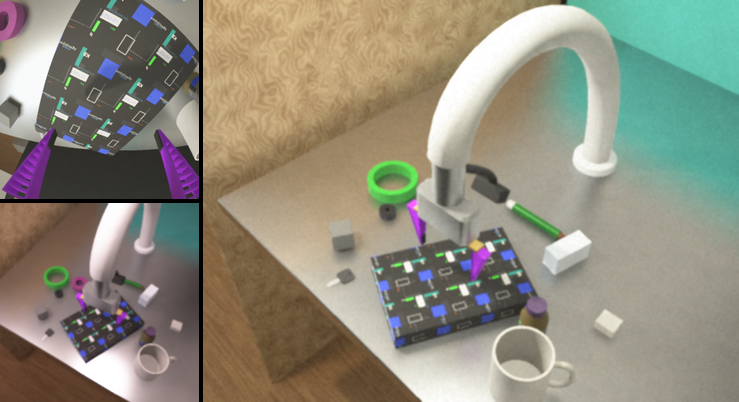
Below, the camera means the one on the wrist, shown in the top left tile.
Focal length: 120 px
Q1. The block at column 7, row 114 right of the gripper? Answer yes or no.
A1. no

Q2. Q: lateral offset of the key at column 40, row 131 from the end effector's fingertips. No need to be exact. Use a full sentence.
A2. I need to move sideways to line up with the key at column 40, row 131, and the move is 6 in to the left.

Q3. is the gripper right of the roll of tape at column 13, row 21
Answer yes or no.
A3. yes

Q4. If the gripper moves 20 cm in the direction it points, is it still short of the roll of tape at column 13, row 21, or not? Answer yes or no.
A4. no

